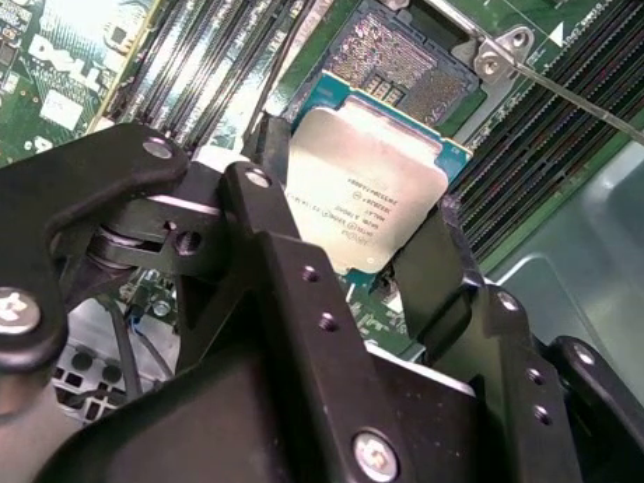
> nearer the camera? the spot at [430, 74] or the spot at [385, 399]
The spot at [385, 399] is the nearer one.
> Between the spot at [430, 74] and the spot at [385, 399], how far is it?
It's about 0.150 meters.
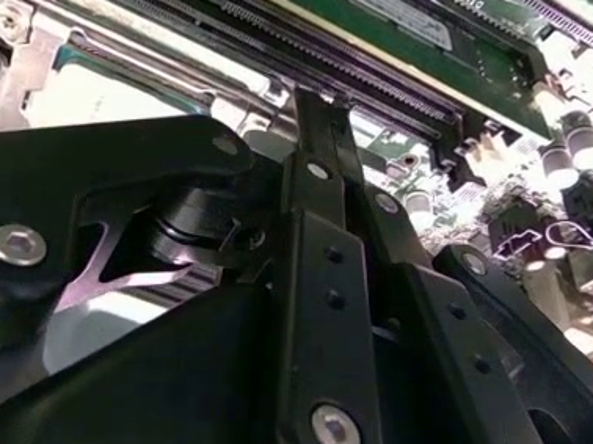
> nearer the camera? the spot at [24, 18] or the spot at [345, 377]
The spot at [345, 377] is the nearer one.
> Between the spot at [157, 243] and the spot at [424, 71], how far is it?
It's about 0.060 meters.
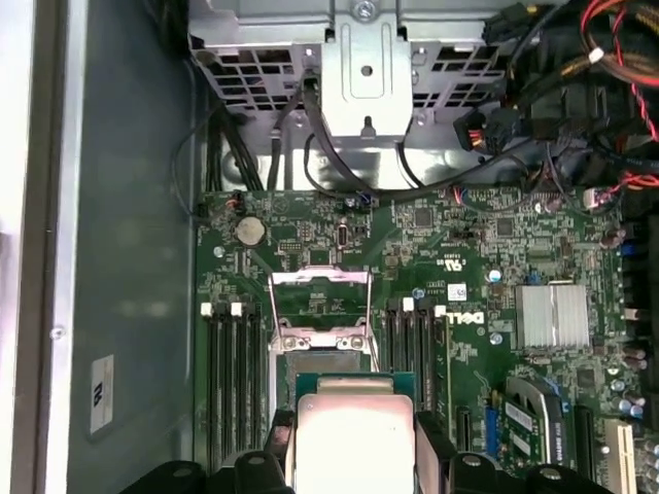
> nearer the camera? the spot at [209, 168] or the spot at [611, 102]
The spot at [611, 102] is the nearer one.
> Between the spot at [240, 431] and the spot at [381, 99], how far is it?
It's about 0.233 meters.
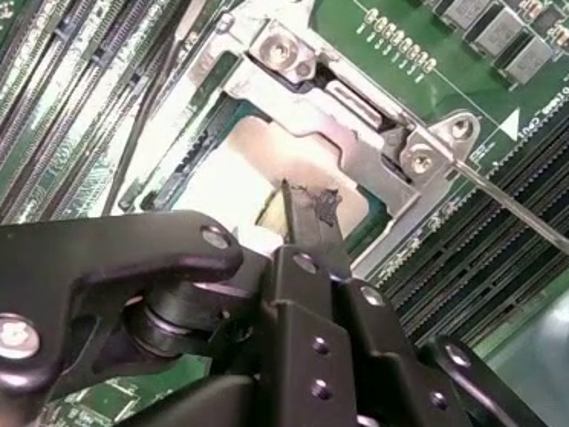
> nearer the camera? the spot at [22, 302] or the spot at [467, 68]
The spot at [22, 302] is the nearer one.
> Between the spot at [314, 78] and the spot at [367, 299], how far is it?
It's about 0.060 meters.
